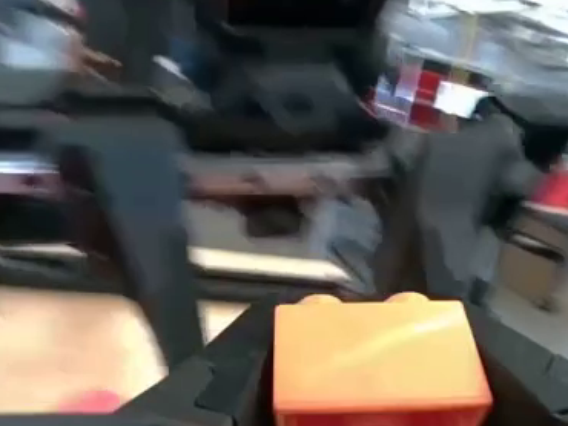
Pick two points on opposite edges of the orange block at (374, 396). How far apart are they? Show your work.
True size ≈ 3.2 cm
Edges: (274, 396), (490, 396)
Size in pixels = 490 - 274 = 216 px
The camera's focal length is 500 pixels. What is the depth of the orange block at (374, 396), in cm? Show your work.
Distance from the camera = focal length * true size / size in pixels = 500 * 3.2 / 216 = 7.4 cm
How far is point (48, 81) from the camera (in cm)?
12.4
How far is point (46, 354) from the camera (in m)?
0.47
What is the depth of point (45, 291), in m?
0.58
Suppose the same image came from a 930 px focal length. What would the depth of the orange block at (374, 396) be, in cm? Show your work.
Distance from the camera = focal length * true size / size in pixels = 930 * 3.2 / 216 = 13.8 cm
